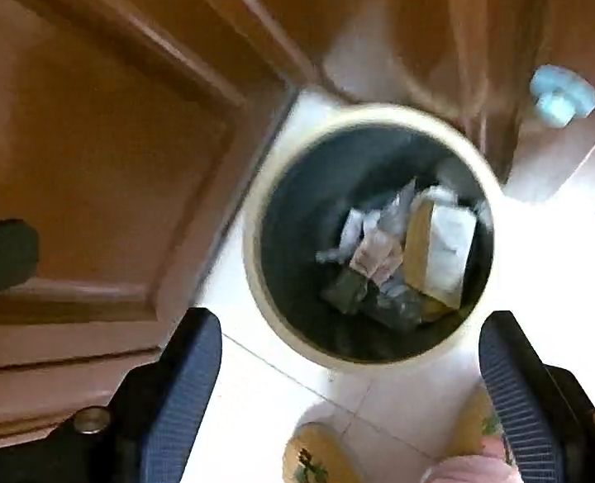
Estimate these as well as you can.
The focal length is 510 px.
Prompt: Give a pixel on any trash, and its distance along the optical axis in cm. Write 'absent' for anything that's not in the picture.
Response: (392,249), 56 centimetres

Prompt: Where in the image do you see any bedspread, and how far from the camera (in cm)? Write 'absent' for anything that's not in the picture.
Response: absent

